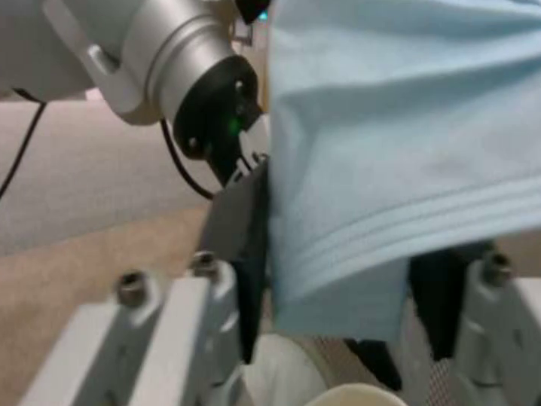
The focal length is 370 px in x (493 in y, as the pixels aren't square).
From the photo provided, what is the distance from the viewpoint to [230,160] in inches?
9.44

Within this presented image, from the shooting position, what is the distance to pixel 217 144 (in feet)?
0.790

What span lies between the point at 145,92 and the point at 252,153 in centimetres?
9.6

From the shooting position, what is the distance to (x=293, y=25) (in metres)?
0.106

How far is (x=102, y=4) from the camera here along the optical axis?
0.263 meters

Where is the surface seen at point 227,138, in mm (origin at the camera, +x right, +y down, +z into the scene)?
(-27, -31, 239)

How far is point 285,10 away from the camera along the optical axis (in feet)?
0.351

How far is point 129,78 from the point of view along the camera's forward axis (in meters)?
0.274

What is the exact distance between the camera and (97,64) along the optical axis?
0.913 feet

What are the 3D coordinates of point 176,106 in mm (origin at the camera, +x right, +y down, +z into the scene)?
(-62, -48, 248)

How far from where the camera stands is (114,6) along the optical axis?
0.262 m

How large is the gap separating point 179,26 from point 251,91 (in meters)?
0.057

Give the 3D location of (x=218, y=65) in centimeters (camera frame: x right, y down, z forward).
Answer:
(-3.4, -6.7, 24.1)

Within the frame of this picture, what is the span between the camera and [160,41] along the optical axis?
0.818 feet
